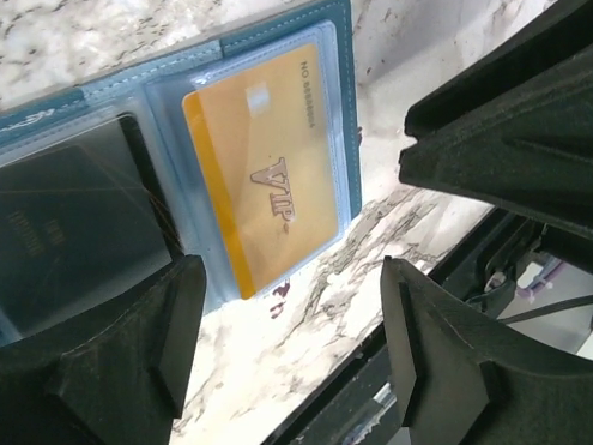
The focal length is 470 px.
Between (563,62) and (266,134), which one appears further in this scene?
(266,134)

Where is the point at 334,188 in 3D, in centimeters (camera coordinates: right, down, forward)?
(1.7, -1.4, 20.1)

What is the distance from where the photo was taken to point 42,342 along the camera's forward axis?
3.21 inches

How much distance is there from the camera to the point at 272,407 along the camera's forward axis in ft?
0.872

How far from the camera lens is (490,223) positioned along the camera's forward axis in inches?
13.90

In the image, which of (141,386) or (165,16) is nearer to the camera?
(141,386)

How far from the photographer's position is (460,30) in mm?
228

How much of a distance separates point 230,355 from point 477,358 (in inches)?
6.65

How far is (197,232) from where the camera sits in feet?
0.535

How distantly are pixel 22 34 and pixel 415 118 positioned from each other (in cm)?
13.0

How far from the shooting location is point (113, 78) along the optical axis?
133 mm

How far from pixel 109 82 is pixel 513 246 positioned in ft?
1.128

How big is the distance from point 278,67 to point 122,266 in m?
0.082

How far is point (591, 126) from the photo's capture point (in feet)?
0.427

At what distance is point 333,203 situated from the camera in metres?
0.205

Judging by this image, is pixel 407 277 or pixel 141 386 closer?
pixel 141 386

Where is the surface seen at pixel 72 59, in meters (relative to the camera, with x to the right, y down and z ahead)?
(-0.060, -0.044, 0.126)

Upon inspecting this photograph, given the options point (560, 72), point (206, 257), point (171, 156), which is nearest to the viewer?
point (560, 72)

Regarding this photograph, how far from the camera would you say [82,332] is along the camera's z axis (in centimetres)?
8.6

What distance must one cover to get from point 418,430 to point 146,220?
99 mm

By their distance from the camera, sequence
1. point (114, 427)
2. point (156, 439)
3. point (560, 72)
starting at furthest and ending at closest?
point (560, 72) > point (156, 439) > point (114, 427)

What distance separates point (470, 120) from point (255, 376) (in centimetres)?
16.6

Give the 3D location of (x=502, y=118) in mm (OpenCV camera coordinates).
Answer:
(61, -31, 135)
